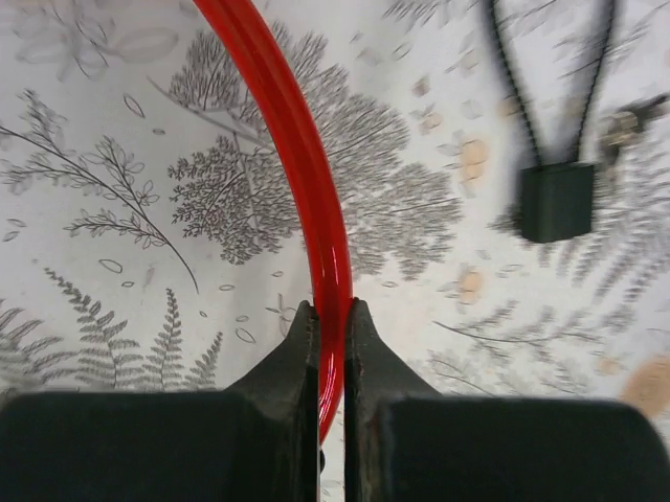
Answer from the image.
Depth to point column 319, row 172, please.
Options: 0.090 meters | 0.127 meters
0.127 meters
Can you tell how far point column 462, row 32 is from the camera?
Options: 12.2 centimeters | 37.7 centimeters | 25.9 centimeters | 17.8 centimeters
17.8 centimeters
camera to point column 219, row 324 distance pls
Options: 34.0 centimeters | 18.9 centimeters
18.9 centimeters
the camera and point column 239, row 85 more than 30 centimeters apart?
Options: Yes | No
No
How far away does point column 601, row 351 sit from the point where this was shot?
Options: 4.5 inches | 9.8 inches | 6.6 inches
9.8 inches
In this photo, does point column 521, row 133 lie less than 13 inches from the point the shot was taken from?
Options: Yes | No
Yes
